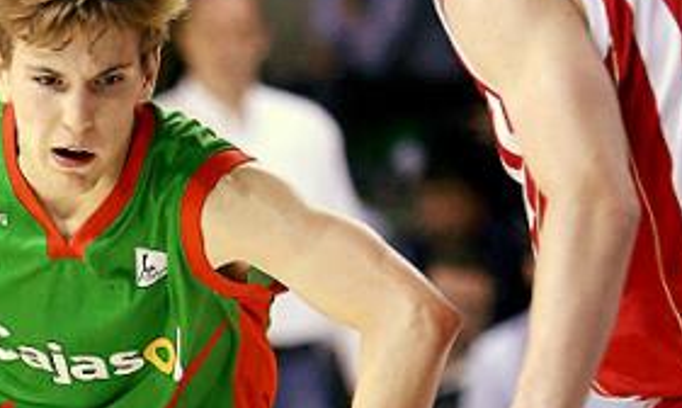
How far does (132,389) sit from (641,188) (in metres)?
1.70

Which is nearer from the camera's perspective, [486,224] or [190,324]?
[190,324]

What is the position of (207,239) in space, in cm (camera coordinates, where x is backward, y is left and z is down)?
(-745, 20, 5)

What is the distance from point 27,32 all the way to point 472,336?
307 inches

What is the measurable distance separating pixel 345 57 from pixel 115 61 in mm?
10374

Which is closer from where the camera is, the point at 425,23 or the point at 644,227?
the point at 644,227

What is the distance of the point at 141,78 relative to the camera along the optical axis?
757cm

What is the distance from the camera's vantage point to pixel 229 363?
25.8 feet

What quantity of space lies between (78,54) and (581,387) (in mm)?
1908

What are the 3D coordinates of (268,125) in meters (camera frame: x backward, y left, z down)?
(-14.12, 0.21, -0.22)

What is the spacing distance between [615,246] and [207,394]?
2290 millimetres

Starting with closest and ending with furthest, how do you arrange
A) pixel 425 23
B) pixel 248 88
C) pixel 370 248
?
pixel 370 248, pixel 248 88, pixel 425 23

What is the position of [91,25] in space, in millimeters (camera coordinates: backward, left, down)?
(-7323, 367, -262)

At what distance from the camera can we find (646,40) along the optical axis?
6.14 metres

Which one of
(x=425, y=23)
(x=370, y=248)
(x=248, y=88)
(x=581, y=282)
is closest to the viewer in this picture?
(x=581, y=282)

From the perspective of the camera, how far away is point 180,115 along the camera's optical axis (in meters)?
7.92

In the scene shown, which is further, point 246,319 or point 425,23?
point 425,23

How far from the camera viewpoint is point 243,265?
762 centimetres

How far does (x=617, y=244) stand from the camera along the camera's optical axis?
5635 mm

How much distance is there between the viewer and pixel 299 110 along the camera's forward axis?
14.2 metres

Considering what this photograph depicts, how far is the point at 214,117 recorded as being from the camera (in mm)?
14113

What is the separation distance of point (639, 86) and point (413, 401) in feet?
3.36

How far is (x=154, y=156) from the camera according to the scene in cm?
761
